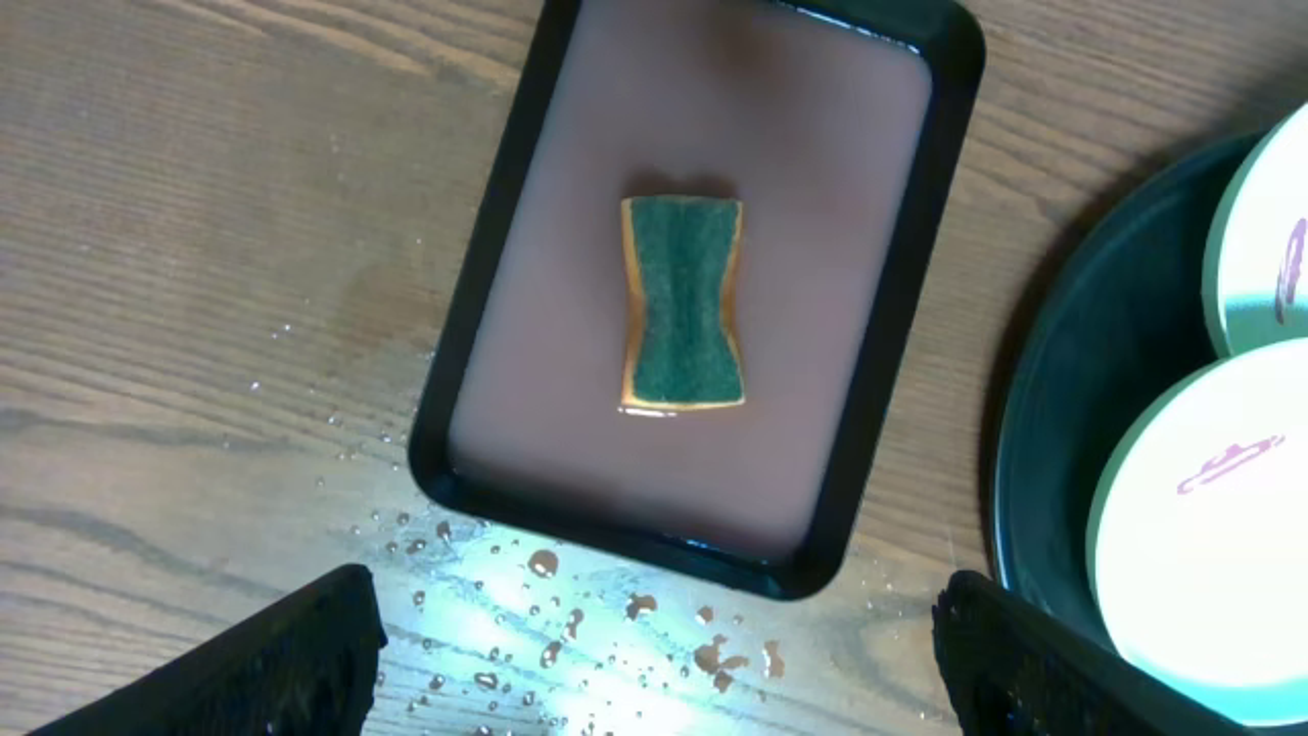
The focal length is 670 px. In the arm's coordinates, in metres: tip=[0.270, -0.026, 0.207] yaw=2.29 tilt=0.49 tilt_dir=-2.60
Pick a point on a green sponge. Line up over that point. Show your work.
Green sponge: pixel (683, 377)
Spot straight below the gripper: (612, 454)
Offset right in the picture ≈ 0.029 m
Offset up in the picture ≈ 0.036 m
Picture right, in the arm's axes = (cos(yaw), sin(yaw)) = (cos(2.29), sin(2.29)) = (-0.659, 0.752)
Picture up, in the arm's axes = (-sin(yaw), cos(yaw)) = (-0.752, -0.659)
Move = offset right × picture right + offset up × picture up = 0.029 × (-0.659, 0.752) + 0.036 × (-0.752, -0.659) = (-0.046, -0.002) m
Target = tip + move = (0.270, -0.026) + (-0.046, -0.002) = (0.224, -0.028) m
Length of the move = √((-0.046)² + (-0.002)²) = 0.046 m
Lined up to begin with (within 0.02 m)? 0.046 ≥ 0.02, so no
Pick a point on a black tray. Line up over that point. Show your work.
Black tray: pixel (951, 50)
Spot straight below the gripper: (612, 454)
Offset right in the picture ≈ 0.159 m
Offset up in the picture ≈ 0.195 m
Picture right, in the arm's axes = (cos(yaw), sin(yaw)) = (cos(2.29), sin(2.29)) = (-0.659, 0.752)
Picture up, in the arm's axes = (-sin(yaw), cos(yaw)) = (-0.752, -0.659)
Move = offset right × picture right + offset up × picture up = 0.159 × (-0.659, 0.752) + 0.195 × (-0.752, -0.659) = (-0.251, -0.009) m
Target = tip + move = (0.270, -0.026) + (-0.251, -0.009) = (0.019, -0.035) m
Length of the move = √((-0.251)² + (-0.009)²) = 0.251 m
Lined up to begin with (within 0.02 m)? 0.251 ≥ 0.02, so no
